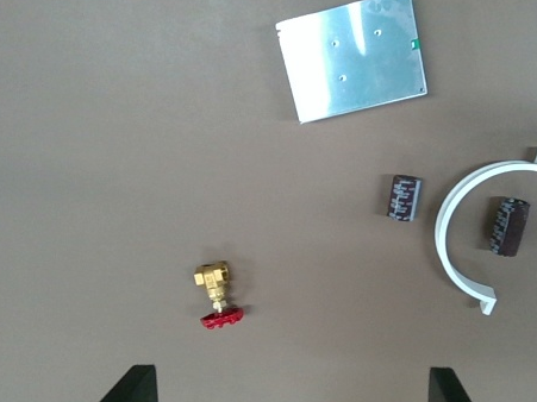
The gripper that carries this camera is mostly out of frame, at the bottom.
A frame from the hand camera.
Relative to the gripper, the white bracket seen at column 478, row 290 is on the right.
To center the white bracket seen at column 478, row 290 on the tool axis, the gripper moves 18.9 cm to the right and 5.3 cm down.
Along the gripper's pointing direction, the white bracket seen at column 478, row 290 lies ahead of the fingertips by 36.3 cm.
